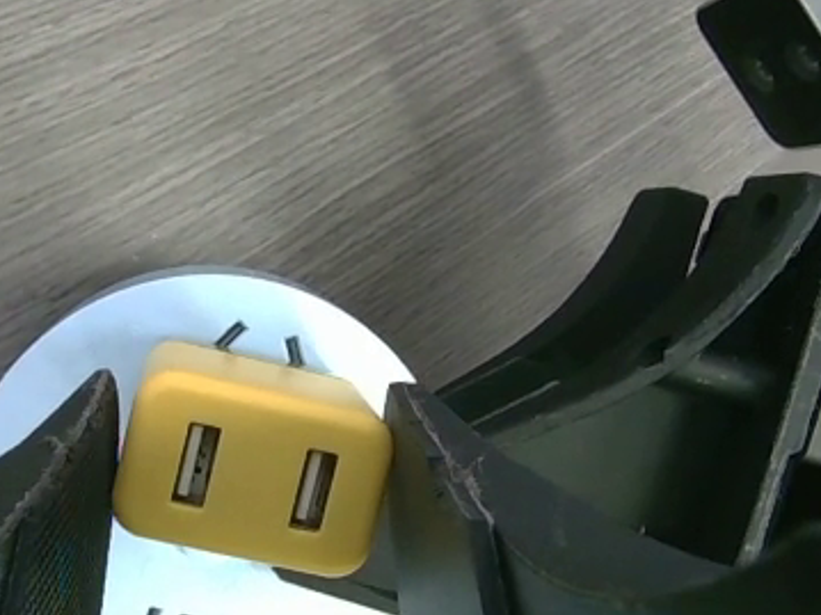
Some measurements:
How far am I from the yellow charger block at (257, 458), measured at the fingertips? 1.9 centimetres.
